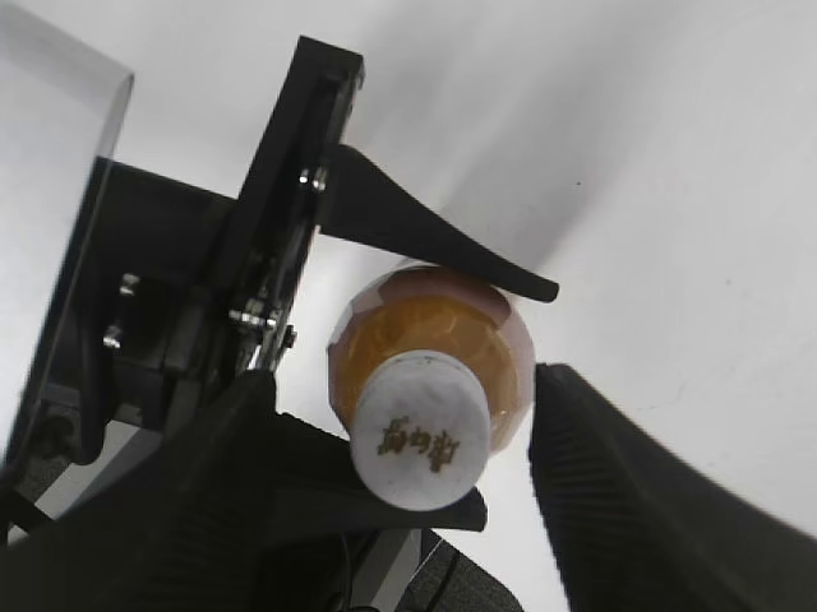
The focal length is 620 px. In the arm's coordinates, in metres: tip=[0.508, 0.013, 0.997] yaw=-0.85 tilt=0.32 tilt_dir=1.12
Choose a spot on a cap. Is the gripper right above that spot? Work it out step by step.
Cap: at (423, 445)
Spot straight below the gripper: (407, 408)
Error right in the picture ~ 0.003 m
Error up in the picture ~ -0.008 m
Picture right, in the arm's axes = (cos(yaw), sin(yaw)) = (cos(-0.85), sin(-0.85)) = (0.660, -0.751)
Picture up, in the arm's axes = (-sin(yaw), cos(yaw)) = (0.751, 0.660)
Move = error right * picture right + error up * picture up = 0.003 * (0.660, -0.751) + (-0.008) * (0.751, 0.660) = (-0.004, -0.008) m
Target = tip + move = (0.508, 0.013) + (-0.004, -0.008) = (0.504, 0.005) m
Distance to move = sqrt((-0.004)**2 + (-0.008)**2) = 0.009 m
Lined up (within 0.02 m)? 0.009 < 0.02, so yes
